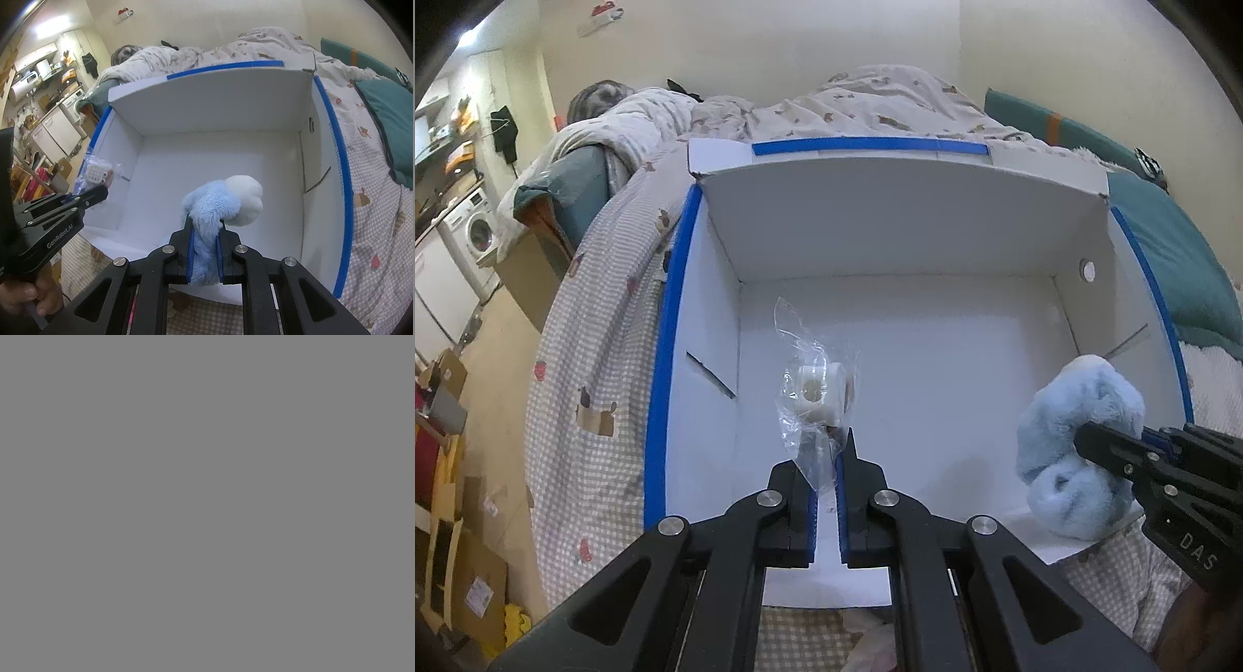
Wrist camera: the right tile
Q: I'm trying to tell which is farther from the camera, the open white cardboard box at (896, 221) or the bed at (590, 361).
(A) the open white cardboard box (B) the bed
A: B
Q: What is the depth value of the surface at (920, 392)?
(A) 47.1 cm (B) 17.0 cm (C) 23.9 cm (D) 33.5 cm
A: C
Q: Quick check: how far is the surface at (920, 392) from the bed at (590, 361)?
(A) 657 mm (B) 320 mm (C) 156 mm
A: B
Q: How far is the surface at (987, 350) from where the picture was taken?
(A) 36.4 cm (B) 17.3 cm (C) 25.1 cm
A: C
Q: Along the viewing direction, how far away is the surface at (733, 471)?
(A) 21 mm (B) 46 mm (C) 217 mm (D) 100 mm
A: C
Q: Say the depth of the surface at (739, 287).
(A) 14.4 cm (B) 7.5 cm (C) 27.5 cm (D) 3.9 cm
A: C
